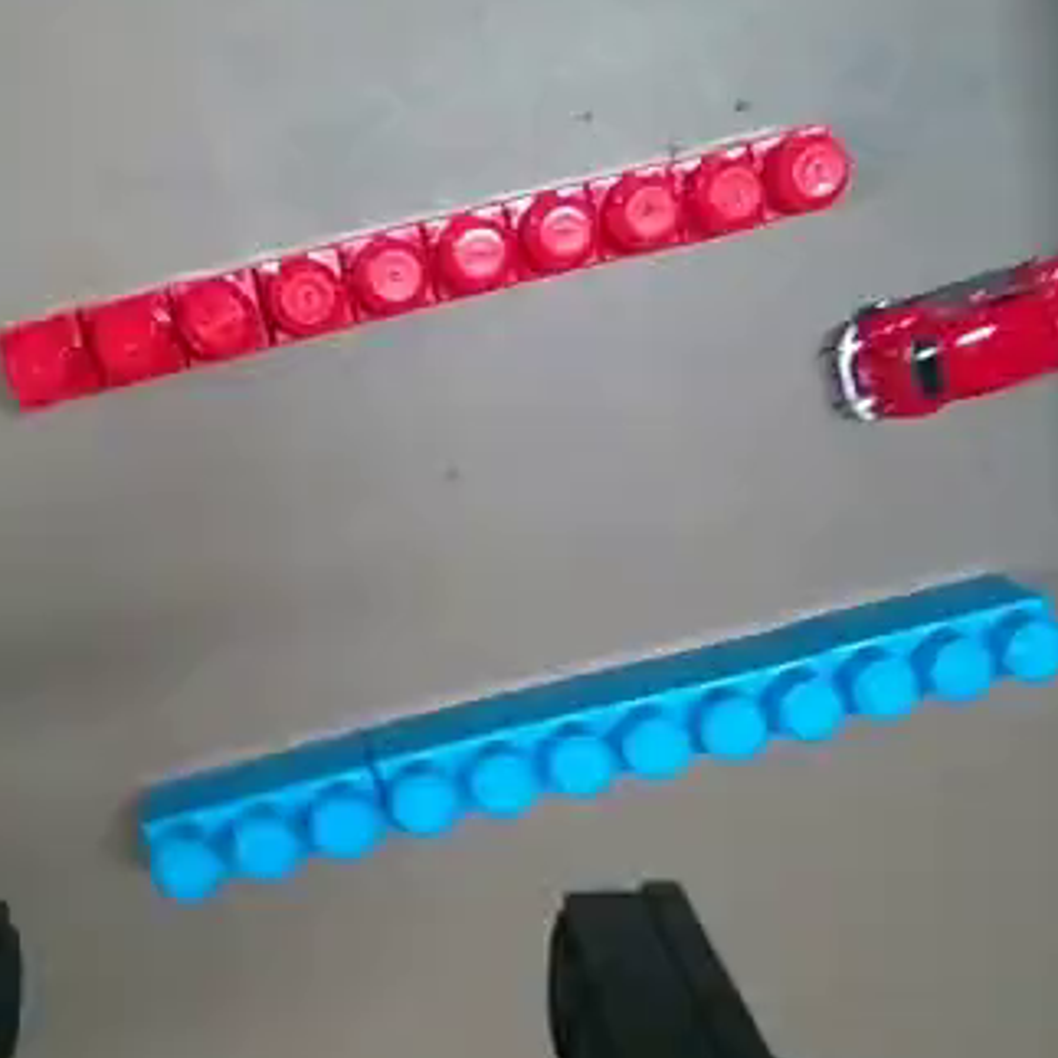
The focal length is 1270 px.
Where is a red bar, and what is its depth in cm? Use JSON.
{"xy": [427, 263], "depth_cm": 45.4}
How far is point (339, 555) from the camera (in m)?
0.521
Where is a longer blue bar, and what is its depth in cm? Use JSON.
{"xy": [604, 745], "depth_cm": 50.1}
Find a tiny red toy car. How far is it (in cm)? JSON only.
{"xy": [977, 339], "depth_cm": 49.2}
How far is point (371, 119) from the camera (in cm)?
48.4
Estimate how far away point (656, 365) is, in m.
0.515
